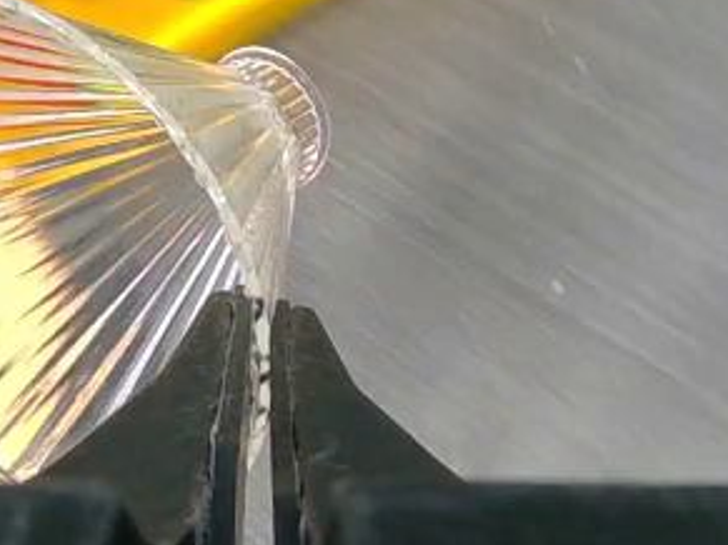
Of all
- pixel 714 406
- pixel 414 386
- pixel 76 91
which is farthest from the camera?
pixel 414 386

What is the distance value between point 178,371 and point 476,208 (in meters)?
0.311

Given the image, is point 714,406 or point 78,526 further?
point 714,406

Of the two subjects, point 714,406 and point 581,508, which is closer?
point 581,508

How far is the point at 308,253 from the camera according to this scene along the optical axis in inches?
16.77

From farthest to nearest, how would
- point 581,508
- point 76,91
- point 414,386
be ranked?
point 414,386 → point 76,91 → point 581,508

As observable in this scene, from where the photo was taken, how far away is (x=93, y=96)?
0.176m

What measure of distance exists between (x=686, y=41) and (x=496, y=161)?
0.088 meters

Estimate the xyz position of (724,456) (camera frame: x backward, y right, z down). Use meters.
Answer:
(-0.381, 0.133, 0.068)

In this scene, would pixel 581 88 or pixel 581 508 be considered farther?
pixel 581 88

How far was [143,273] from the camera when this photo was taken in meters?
0.193

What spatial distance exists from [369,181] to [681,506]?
0.390 meters

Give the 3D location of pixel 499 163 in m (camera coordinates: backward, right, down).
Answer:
(-0.410, 0.055, -0.045)

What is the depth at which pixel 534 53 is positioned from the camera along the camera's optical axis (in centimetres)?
41.1

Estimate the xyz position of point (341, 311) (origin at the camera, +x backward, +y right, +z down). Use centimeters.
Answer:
(-42.0, -1.0, 1.6)

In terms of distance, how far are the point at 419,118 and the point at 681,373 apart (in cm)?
14.6

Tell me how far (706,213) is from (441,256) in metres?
0.104

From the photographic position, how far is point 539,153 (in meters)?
0.407

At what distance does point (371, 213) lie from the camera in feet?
1.381

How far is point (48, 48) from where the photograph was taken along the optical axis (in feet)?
0.539

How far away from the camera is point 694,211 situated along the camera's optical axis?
1.282 feet

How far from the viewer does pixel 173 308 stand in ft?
0.633

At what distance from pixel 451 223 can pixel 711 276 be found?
0.334 ft
